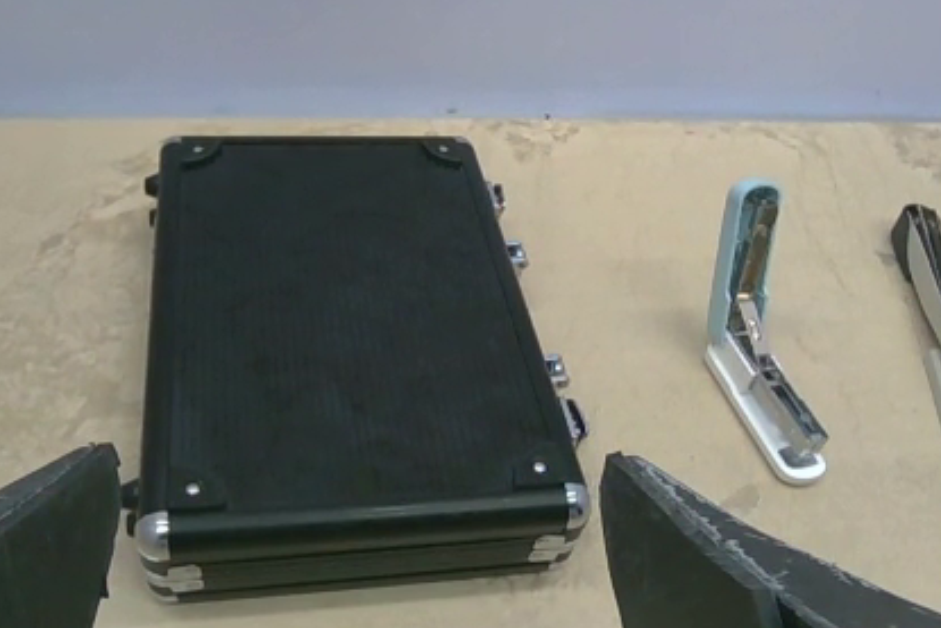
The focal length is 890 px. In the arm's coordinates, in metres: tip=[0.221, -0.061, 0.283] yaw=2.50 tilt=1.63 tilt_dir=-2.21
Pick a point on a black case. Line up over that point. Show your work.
Black case: at (357, 420)
Where the gripper would land: below the picture
Error right in the picture ~ 0.004 m
Error up in the picture ~ 0.179 m
Picture right, in the arm's axes = (cos(yaw), sin(yaw)) = (cos(2.50), sin(2.50)) = (-0.801, 0.598)
Picture up, in the arm's axes = (-sin(yaw), cos(yaw)) = (-0.598, -0.801)
Move = error right * picture right + error up * picture up = 0.004 * (-0.801, 0.598) + 0.179 * (-0.598, -0.801) = (-0.110, -0.141) m
Target = tip + move = (0.221, -0.061) + (-0.110, -0.141) = (0.111, -0.202) m
Distance to move = sqrt((-0.110)**2 + (-0.141)**2) = 0.179 m
Lined up before the move (within 0.02 m)? 0.179 >= 0.02, so no
